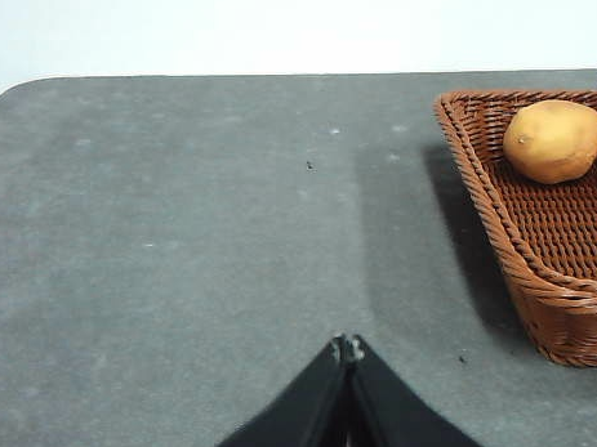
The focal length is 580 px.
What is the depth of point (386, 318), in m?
0.329
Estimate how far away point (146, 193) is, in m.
0.449
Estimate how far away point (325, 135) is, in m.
0.559
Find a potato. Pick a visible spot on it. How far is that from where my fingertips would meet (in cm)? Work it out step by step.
Where the fingertips would meet: pixel (347, 354), depth: about 13.3 cm
Potato: pixel (553, 138), depth: about 41.2 cm
Forward = object depth - fingertip depth = 41.2 - 13.3 = 27.9 cm
Right of the fingertips: about 14.5 cm
Down from the fingertips: about -9.6 cm
Straight-line distance = sqrt(forward^2 + right^2 + down^2) = sqrt(27.9^2 + 14.5^2 + (-9.6)^2) = 32.9 cm
